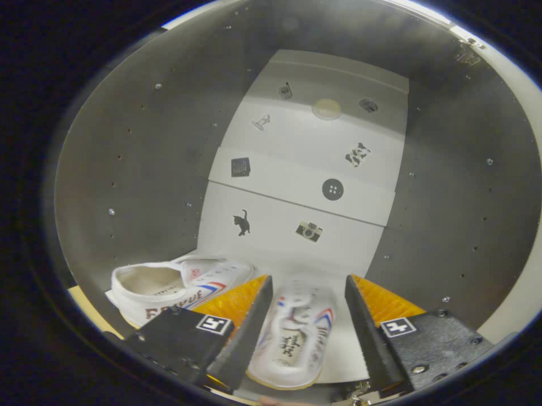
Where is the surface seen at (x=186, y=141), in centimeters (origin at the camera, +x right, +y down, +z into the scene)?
(-12.8, -10.2, 23.6)

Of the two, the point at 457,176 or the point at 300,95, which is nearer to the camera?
the point at 457,176

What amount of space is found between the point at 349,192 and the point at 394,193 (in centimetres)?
8.8

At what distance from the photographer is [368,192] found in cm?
28.9

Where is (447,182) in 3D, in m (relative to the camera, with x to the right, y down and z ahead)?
(0.197, -0.030, 0.137)

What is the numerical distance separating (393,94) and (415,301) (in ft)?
1.474

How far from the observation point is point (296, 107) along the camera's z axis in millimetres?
310

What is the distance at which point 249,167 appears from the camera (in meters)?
0.326

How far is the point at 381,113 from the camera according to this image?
0.281m

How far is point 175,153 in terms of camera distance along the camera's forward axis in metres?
0.224

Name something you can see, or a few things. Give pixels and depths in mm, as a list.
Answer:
- shoe cabinet (304, 169): 310 mm

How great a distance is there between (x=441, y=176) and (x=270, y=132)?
28.8 cm

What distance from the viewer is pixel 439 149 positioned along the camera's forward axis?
0.160 meters

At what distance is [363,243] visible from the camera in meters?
0.291

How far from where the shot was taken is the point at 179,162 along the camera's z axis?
0.242m

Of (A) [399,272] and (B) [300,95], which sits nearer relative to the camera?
(A) [399,272]

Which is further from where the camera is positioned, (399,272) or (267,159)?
(267,159)
